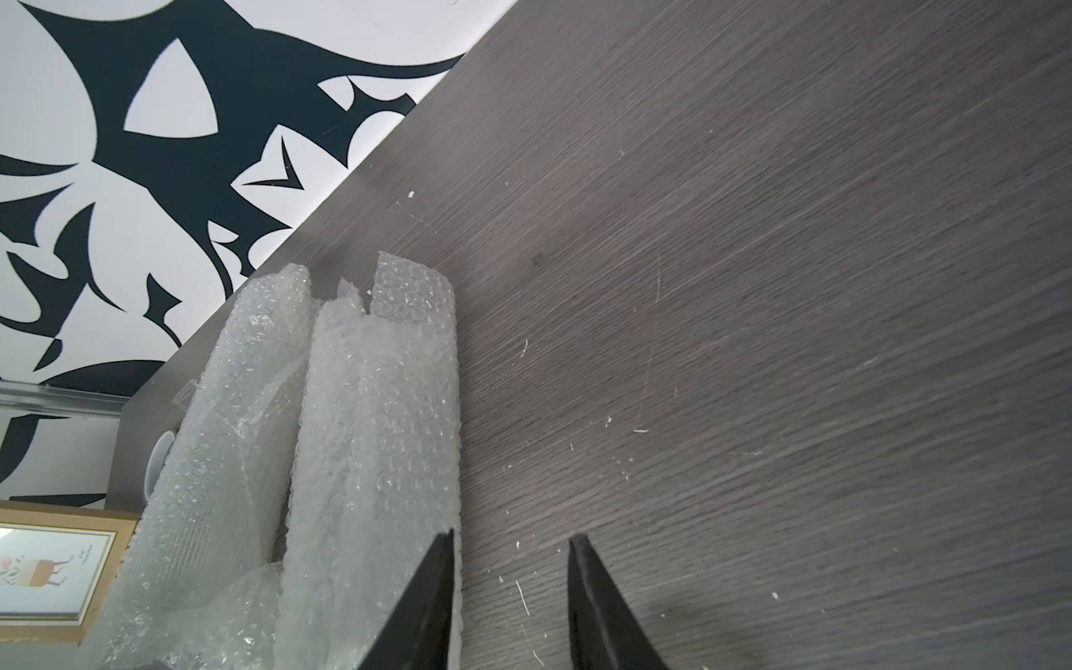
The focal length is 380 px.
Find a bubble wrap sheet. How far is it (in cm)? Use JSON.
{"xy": [374, 487], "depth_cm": 20.7}
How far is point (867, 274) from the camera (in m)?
0.164
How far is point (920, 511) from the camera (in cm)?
13.8
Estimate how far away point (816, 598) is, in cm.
14.7
